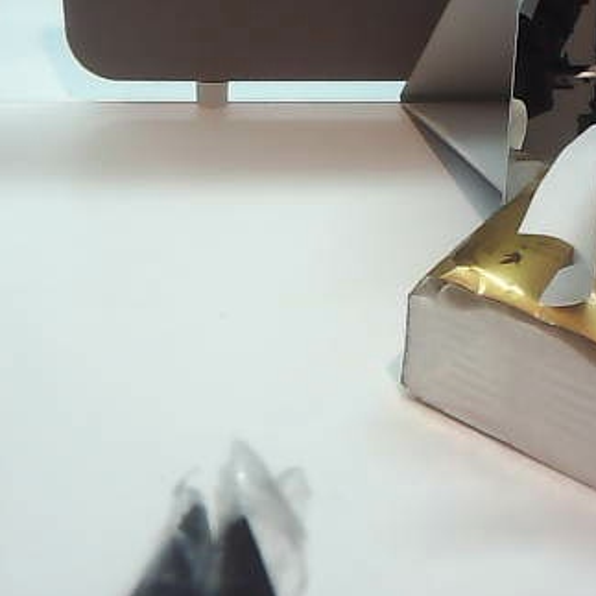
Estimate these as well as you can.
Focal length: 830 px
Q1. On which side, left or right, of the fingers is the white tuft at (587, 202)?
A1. right

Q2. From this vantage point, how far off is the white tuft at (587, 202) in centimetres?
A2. around 30.2 cm

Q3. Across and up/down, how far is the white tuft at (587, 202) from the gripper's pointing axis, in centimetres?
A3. 11.3 cm right, then 6.5 cm down

